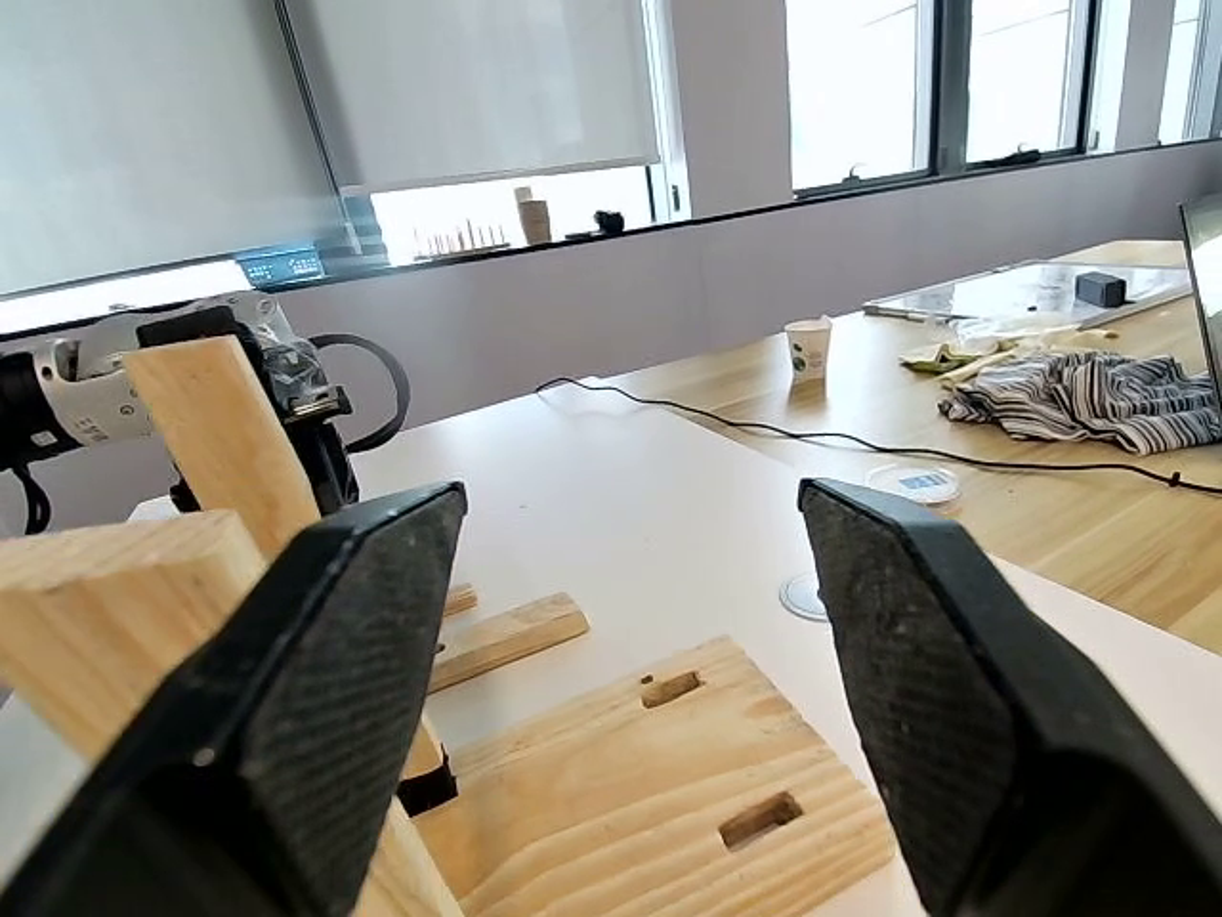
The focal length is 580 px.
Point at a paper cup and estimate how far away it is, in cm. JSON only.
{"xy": [812, 333], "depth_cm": 90.1}
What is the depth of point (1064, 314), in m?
1.005
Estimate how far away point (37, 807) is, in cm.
35.7
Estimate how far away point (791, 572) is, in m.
0.463
